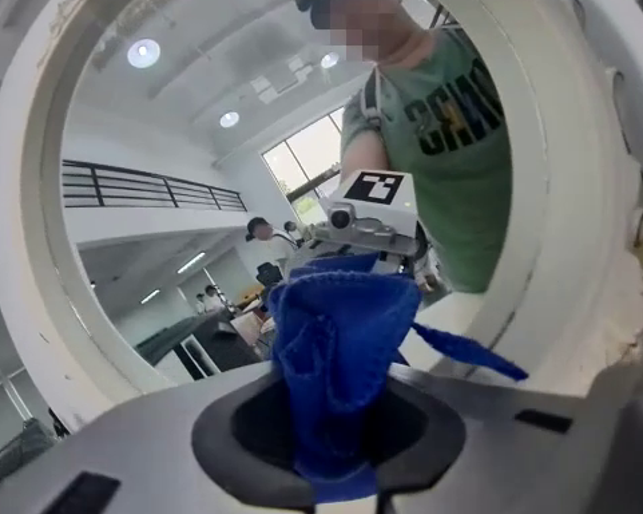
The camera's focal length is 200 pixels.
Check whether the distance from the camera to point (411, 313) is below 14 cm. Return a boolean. True
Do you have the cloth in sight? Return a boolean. True
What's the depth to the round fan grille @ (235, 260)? Not in the image
